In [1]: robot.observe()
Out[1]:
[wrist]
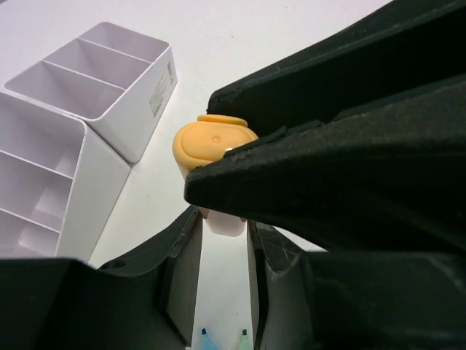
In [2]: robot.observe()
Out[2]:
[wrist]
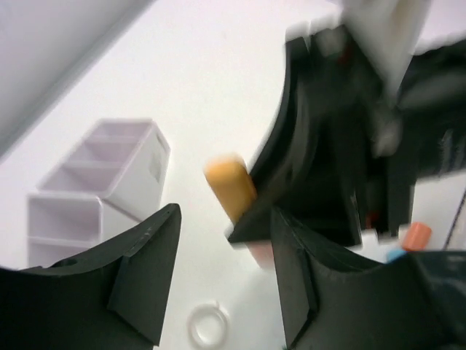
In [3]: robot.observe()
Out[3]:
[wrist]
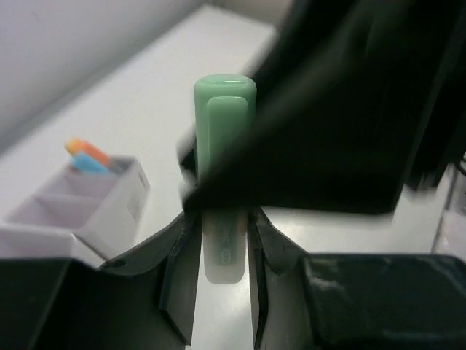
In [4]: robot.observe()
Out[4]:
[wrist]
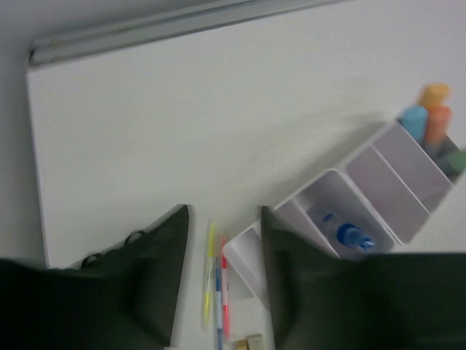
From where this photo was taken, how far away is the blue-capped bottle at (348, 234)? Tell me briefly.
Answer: The blue-capped bottle at (348, 234) sits about 28 centimetres away.
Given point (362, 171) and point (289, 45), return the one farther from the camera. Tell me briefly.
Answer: Probably point (289, 45).
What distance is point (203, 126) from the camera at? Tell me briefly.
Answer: Around 42 centimetres.
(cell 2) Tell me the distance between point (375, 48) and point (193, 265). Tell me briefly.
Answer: I get 36 centimetres.
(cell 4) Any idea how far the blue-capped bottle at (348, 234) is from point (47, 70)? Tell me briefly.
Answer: Somewhere around 49 centimetres.
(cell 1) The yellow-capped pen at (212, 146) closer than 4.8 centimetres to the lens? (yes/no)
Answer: No.
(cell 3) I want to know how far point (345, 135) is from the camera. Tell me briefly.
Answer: 10 centimetres.
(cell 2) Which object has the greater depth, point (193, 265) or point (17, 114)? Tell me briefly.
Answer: point (17, 114)
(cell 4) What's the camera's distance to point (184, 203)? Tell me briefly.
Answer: 41 centimetres, roughly.
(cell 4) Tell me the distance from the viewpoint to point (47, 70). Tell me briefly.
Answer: Depth: 44 centimetres.
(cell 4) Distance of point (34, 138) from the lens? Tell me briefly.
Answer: Estimated at 43 centimetres.
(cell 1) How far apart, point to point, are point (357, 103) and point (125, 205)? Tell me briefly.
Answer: Around 34 centimetres.
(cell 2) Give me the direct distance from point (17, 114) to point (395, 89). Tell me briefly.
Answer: Around 70 centimetres.
